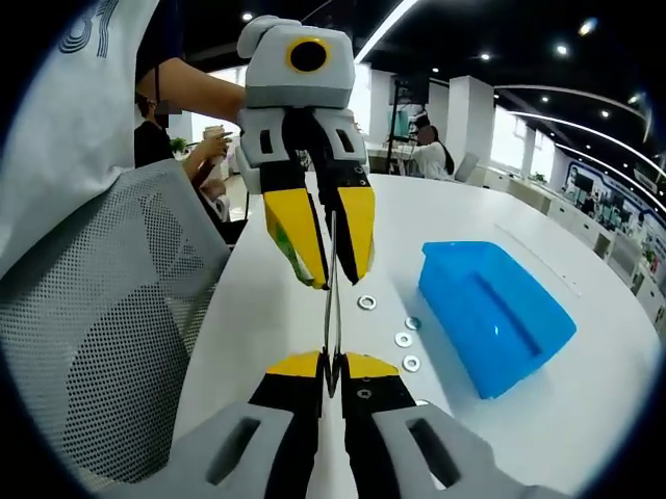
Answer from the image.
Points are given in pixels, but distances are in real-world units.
From pixel column 481, row 379 to pixel column 496, row 188 it is 3.43 m.
Out of pixel column 370, row 139 and pixel column 481, row 379, closest to the camera is pixel column 481, row 379.
Given pixel column 293, row 154 and pixel column 496, row 188, the farther one from the lens is pixel column 496, row 188.
Seen from the camera, pixel column 507, row 163 lies at a depth of 3.53 m.
distance from pixel column 370, row 139 to pixel column 287, row 330 is roughly 4.26 m
Of pixel column 386, row 72 and pixel column 287, row 330, the one sitting further away is pixel column 386, row 72.
